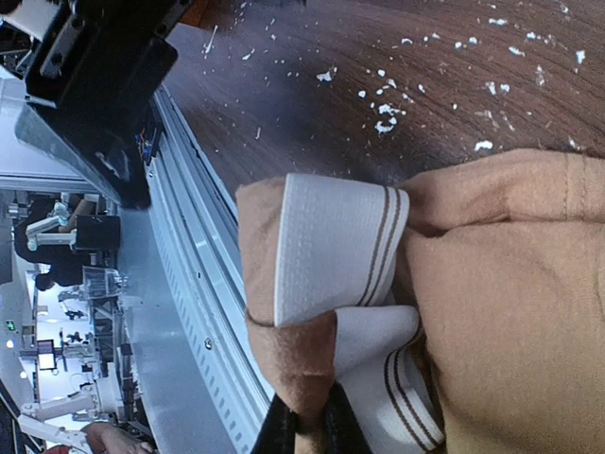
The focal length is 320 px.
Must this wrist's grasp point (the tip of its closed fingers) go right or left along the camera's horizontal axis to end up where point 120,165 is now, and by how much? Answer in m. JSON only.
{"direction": "left", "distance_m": 0.090}

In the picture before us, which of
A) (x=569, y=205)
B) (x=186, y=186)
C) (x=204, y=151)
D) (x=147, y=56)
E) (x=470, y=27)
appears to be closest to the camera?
(x=569, y=205)

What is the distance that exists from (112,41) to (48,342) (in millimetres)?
3717

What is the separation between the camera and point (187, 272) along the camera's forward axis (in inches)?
11.12

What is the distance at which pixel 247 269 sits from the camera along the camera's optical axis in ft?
0.289

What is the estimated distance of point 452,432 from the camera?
77mm

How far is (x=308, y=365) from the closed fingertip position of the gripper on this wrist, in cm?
2.6

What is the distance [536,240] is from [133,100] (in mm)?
183

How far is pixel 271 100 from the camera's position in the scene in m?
0.190

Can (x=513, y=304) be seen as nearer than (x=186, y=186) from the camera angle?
Yes

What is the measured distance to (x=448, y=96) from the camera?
0.102m

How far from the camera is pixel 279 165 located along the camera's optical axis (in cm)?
18.1

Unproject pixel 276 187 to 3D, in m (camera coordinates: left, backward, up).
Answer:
(0.008, -0.084, 0.010)

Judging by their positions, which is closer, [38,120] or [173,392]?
[38,120]

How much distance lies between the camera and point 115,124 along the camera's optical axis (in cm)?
14.5

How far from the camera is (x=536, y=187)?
0.072m

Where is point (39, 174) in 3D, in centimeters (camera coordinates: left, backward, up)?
(102.6, -92.6, 19.2)

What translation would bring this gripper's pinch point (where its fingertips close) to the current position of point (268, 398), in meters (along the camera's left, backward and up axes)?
(0.026, -0.093, -0.057)

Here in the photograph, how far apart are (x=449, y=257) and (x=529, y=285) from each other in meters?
0.024

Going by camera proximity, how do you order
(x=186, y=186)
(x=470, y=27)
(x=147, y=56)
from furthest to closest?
1. (x=186, y=186)
2. (x=147, y=56)
3. (x=470, y=27)

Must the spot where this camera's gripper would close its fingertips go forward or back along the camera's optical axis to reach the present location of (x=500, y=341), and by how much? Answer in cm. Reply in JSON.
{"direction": "back", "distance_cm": 2.5}

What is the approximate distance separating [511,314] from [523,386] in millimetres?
19

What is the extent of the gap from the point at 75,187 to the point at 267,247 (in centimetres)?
133.2

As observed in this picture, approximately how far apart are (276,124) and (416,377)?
15.3 cm

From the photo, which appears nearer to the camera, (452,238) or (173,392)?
(452,238)

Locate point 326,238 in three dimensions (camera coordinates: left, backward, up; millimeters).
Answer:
(-5, -82, -4)

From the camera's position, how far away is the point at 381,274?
0.089 metres
